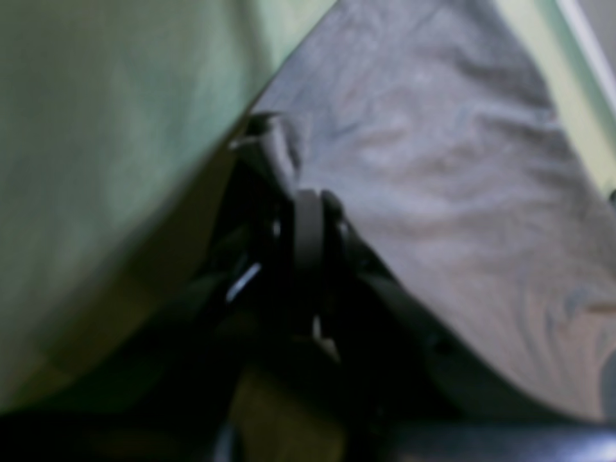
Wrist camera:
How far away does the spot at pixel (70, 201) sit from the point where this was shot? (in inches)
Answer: Close to 6.1 inches.
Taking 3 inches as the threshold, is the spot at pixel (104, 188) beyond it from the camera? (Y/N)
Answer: Y
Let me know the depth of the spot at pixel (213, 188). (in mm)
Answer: Somewhere near 191 millimeters.
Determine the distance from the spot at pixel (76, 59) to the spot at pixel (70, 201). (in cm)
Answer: That's roughly 7.0 centimeters.
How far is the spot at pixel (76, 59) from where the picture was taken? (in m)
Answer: Estimated at 0.162 meters.
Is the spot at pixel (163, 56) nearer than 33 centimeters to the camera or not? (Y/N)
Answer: Y
